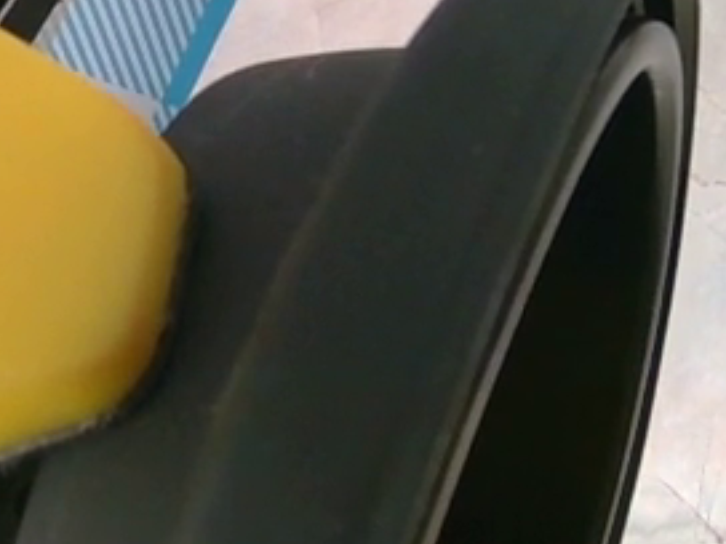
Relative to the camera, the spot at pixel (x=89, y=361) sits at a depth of 49 millimeters.
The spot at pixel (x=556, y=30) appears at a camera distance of 63 millimeters.
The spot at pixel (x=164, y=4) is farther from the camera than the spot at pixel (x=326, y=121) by 605 millimeters.
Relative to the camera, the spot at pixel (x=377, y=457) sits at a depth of 51 millimeters.
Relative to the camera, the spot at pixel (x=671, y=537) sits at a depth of 327 millimeters.
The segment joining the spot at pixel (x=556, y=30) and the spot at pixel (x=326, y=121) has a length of 14 millimeters.
